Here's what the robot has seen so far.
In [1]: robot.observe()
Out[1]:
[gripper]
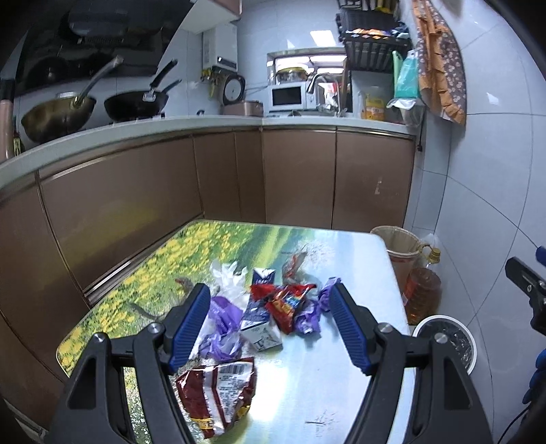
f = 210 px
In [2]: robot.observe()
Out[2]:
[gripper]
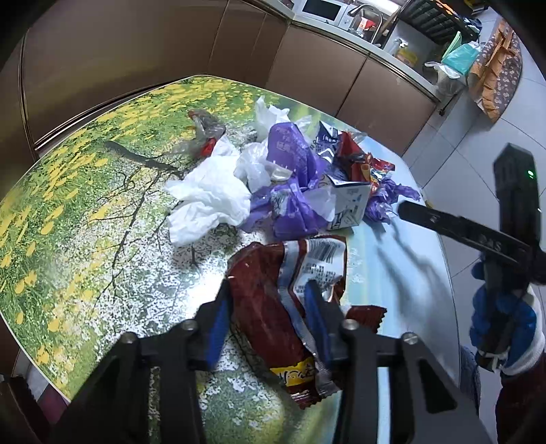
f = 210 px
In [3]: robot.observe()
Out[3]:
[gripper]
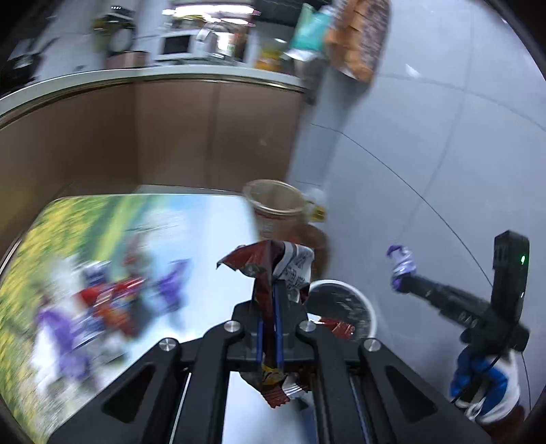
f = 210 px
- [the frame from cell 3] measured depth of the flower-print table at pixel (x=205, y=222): 394 mm.
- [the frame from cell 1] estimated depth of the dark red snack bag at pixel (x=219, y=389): 187 mm.
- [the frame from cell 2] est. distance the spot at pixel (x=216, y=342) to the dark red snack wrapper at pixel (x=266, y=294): 35 mm.
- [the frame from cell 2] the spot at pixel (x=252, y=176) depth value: 160 mm.
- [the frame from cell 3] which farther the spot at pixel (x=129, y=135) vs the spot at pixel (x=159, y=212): The spot at pixel (x=129, y=135).
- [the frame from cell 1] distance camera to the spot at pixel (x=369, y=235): 519 mm.
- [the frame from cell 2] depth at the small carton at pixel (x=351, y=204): 173 mm.
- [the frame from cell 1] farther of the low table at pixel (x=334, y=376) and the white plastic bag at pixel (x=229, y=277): The white plastic bag.
